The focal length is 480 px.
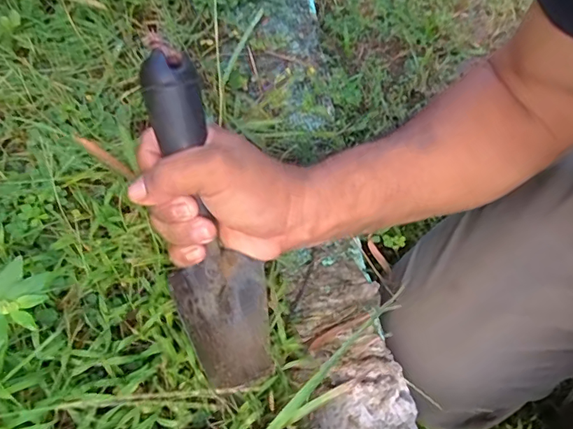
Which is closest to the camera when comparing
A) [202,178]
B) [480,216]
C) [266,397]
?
[202,178]

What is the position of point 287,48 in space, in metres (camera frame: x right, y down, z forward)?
(0.001, -0.168, 0.481)

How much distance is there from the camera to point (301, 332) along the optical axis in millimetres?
368

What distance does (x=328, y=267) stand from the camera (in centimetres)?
39.0

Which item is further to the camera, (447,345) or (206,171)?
(447,345)

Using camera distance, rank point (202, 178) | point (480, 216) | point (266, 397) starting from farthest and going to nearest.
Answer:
1. point (480, 216)
2. point (266, 397)
3. point (202, 178)

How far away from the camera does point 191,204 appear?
0.944 feet

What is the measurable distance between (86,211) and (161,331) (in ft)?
0.44

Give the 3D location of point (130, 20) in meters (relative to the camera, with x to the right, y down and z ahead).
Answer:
(-0.150, -0.186, 0.457)

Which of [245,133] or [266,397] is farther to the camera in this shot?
[245,133]

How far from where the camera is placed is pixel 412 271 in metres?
0.43

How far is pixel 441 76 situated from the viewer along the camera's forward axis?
86.5cm

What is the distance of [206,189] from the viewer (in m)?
0.27

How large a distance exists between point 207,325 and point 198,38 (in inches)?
11.11

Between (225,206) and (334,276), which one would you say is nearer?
(225,206)

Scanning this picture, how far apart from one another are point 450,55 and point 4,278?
2.785 ft

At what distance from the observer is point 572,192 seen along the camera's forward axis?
388 mm

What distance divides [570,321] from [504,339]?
5.1cm

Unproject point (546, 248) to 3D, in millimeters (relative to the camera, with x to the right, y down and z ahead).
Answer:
(205, 27, 374)

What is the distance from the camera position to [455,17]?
95.4cm

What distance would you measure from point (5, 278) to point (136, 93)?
0.688 ft

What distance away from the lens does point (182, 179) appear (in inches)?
10.48

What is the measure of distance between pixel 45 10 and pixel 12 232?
215 millimetres
